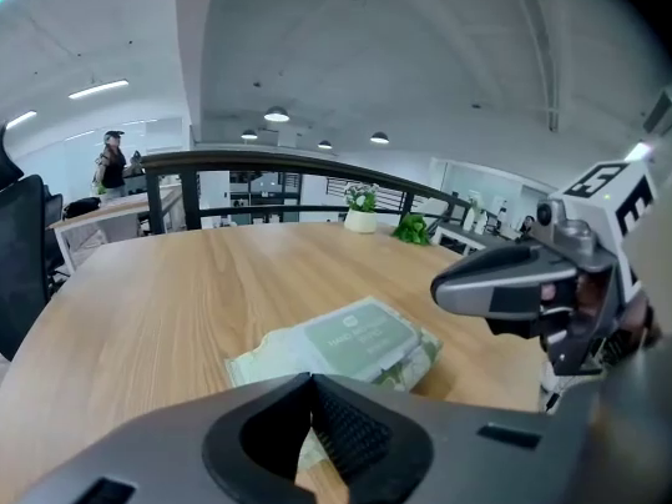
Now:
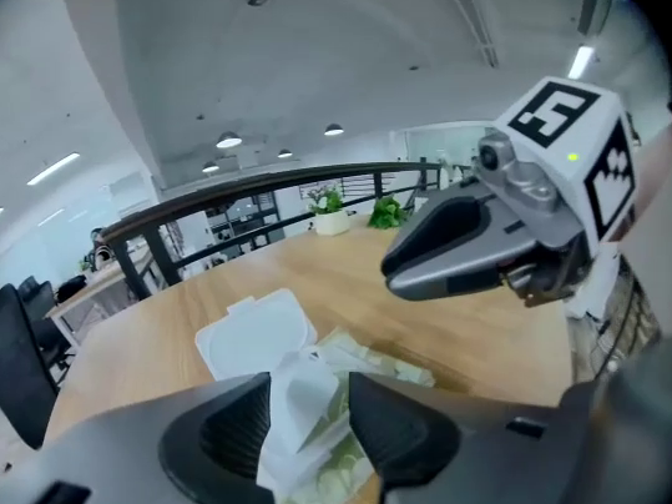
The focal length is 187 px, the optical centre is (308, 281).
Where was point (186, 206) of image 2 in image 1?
[231, 161]
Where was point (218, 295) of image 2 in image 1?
[247, 250]
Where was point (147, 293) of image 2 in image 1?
[163, 231]
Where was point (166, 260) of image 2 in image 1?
[194, 204]
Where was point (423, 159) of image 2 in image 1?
[455, 193]
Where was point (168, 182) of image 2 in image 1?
[204, 137]
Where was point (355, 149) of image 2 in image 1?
[395, 162]
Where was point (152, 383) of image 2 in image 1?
[168, 308]
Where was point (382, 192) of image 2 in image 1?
[410, 211]
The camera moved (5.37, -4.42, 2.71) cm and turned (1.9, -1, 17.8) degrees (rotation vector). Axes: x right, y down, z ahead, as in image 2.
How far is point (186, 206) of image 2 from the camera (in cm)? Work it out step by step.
Same point in image 1: (231, 161)
Lens distortion: too large to triangulate
Depth by eye ~ 59.3 cm
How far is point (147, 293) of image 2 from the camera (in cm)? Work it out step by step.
Same point in image 1: (163, 231)
Lens distortion: too large to triangulate
Depth by eye ~ 63.4 cm
